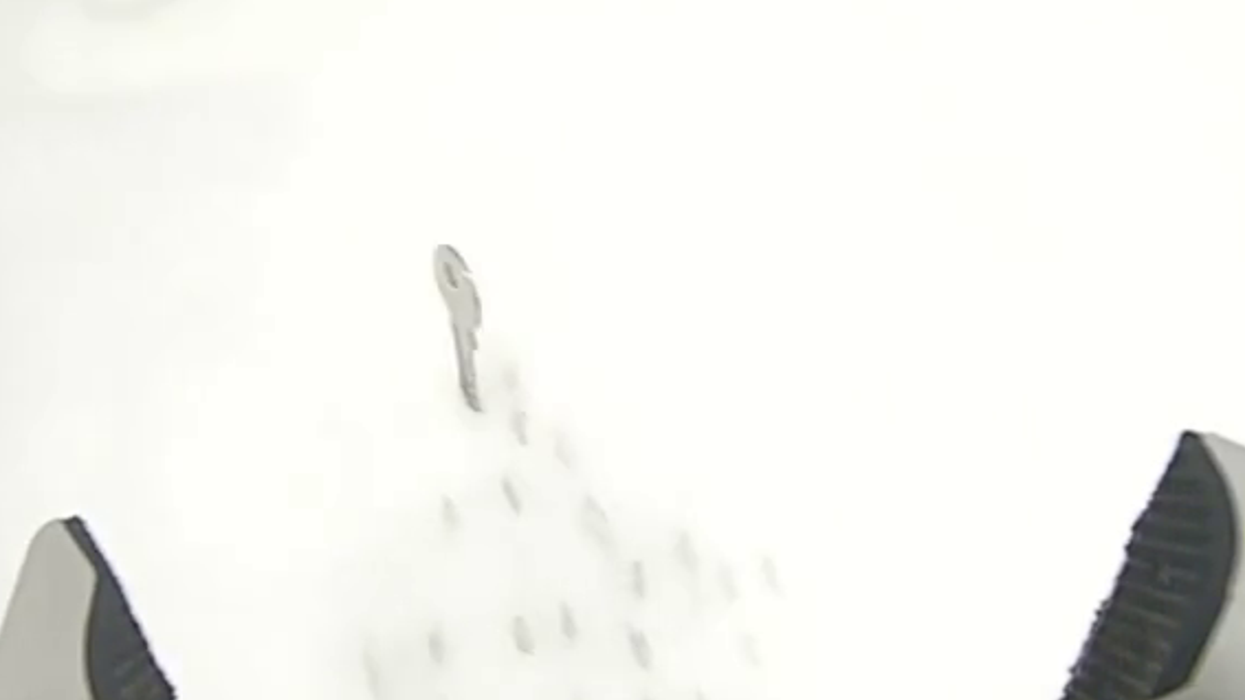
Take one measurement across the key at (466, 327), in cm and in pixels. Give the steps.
Real span ≈ 4.0 cm
Opposite edges: (448, 246), (485, 406)
Apparent span = √((485 - 448)² + (406 - 246)²) = 164 px
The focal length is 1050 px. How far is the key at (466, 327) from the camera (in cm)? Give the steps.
Depth = focal length · real span / apparent span = 1050 · 4.0 / 164 = 25.6 cm
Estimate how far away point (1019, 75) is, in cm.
30.8
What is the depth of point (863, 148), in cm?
28.6
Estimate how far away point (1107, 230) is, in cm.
29.2
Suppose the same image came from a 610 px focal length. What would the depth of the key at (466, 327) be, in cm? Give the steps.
Depth = focal length · real span / apparent span = 610 · 4.0 / 164 = 14.9 cm
